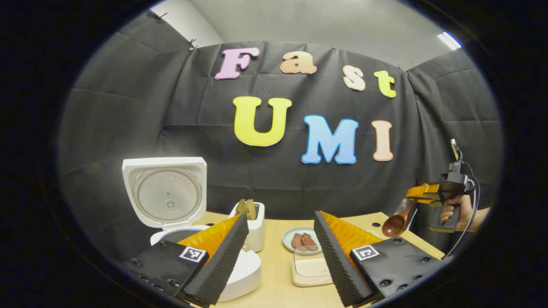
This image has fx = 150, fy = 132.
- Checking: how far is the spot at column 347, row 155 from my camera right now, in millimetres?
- 853 millimetres.
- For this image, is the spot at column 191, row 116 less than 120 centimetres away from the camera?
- Yes.
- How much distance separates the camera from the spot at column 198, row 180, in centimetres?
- 41.2 centimetres.
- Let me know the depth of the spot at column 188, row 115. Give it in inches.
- 33.2 inches.
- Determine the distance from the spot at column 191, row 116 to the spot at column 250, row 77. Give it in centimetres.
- 48.4 centimetres.
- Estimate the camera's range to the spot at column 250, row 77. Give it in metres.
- 0.850 metres.
